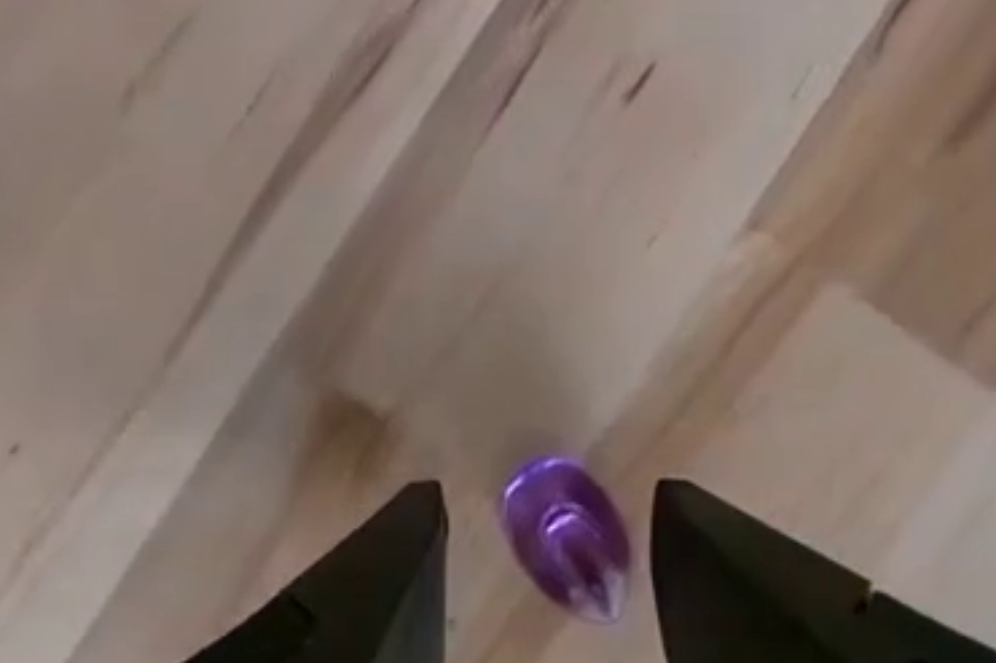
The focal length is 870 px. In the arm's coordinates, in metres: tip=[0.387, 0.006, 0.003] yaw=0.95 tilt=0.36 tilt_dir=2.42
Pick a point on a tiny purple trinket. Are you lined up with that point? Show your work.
Tiny purple trinket: at (565, 538)
Going straight down, the gripper lands at: (553, 501)
Error right in the image ≈ 0.002 m
Error up in the image ≈ -0.005 m
Image right, in the arm's axes = (cos(yaw), sin(yaw)) = (cos(0.95), sin(0.95)) = (0.582, 0.813)
Image up, in the arm's axes = (-sin(yaw), cos(yaw)) = (-0.813, 0.582)
Move = error right × image right + error up × image up = 0.002 × (0.582, 0.813) + (-0.005) × (-0.813, 0.582) = (0.005, -0.001) m
Goal = tip + move = (0.387, 0.006) + (0.005, -0.001) = (0.392, 0.005) m
Length of the move = √(0.005² + (-0.001)²) = 0.005 m
Lined up (within 0.02 m)? 0.005 < 0.02, so yes
